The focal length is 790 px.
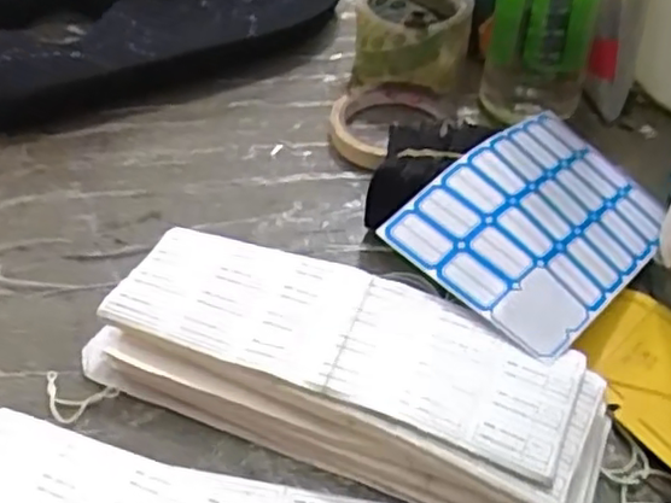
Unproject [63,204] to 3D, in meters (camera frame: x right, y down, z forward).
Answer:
(-0.192, -0.033, 0.548)

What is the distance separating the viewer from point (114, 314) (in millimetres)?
436

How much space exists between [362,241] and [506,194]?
10.4 centimetres

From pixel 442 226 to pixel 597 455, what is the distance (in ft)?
0.483

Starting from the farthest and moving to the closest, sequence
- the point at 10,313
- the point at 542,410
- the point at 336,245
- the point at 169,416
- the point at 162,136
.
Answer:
the point at 162,136 > the point at 336,245 > the point at 10,313 > the point at 169,416 > the point at 542,410

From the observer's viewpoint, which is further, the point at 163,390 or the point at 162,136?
the point at 162,136

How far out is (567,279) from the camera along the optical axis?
17.54 inches

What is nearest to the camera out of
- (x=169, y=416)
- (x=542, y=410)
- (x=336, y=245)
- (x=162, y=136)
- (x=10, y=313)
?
(x=542, y=410)

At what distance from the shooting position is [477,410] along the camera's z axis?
385mm

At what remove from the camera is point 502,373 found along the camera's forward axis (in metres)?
0.401

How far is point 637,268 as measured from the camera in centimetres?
48.5

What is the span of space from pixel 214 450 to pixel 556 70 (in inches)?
16.09

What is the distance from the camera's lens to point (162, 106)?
625 millimetres

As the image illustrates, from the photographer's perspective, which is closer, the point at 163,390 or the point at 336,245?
the point at 163,390

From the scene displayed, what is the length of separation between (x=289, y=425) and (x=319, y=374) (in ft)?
0.112

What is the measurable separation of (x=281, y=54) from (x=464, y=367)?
368 millimetres

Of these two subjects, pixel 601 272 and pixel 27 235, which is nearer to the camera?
pixel 601 272

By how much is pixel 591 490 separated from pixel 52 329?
1.039 feet

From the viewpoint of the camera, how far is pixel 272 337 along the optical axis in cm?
41.8

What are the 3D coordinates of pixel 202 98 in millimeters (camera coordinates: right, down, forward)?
(-110, -126, 643)

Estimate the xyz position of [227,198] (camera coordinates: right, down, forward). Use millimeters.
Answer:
(-77, -38, 556)

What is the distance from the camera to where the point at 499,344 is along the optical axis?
16.25 inches

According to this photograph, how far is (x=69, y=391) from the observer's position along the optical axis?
17.29 inches
